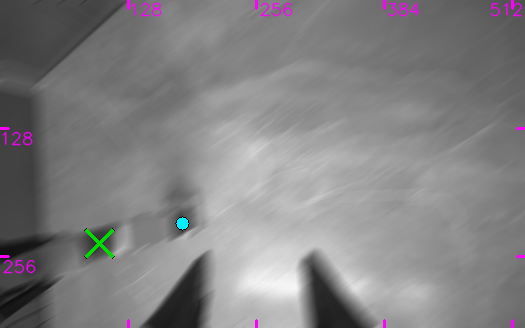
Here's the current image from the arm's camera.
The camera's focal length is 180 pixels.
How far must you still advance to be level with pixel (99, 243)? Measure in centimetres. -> 7.1 centimeters
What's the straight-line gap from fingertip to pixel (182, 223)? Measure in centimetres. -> 20.3 centimeters
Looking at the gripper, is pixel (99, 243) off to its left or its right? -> Left
